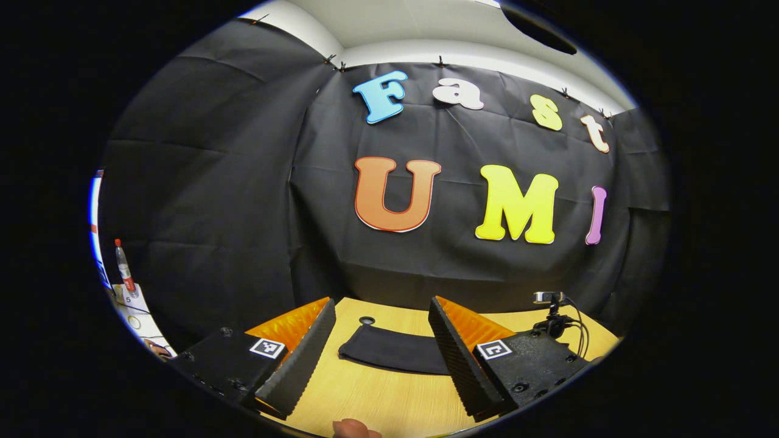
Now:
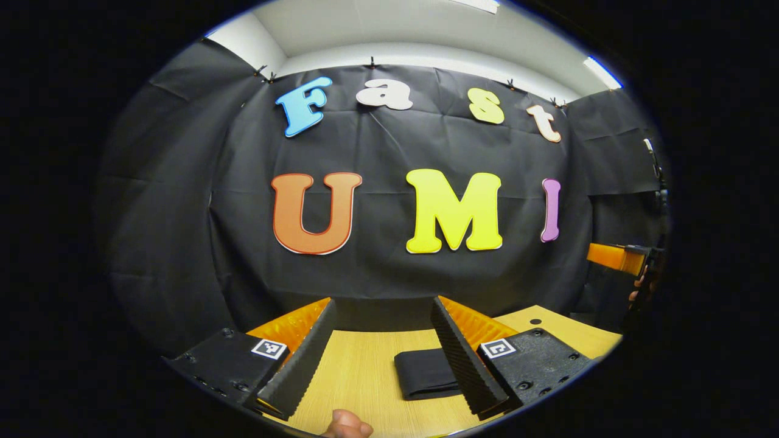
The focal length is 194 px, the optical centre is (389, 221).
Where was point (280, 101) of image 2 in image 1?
[357, 89]
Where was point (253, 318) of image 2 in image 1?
[314, 290]
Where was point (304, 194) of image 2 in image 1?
[387, 177]
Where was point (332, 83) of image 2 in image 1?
[407, 77]
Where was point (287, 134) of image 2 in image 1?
[369, 120]
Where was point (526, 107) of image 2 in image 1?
[579, 117]
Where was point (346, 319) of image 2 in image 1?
[411, 295]
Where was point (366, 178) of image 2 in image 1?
[444, 167]
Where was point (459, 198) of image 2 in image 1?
[523, 194]
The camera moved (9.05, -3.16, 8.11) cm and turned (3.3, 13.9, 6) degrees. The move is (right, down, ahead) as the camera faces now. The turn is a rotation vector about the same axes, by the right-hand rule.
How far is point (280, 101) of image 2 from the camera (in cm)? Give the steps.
Match in image 1: (357, 89)
Lens distortion: too large to triangulate
Depth by eye ~ 58.3 cm
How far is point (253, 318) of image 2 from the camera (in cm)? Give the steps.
Match in image 1: (314, 290)
Lens distortion: too large to triangulate
Depth by eye ~ 55.4 cm
